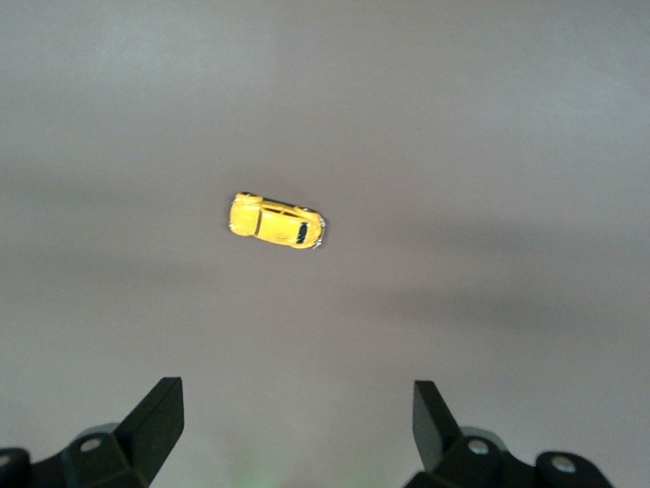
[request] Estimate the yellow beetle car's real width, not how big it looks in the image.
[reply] 0.047 m
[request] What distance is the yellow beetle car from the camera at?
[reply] 0.433 m
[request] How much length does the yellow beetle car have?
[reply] 0.108 m
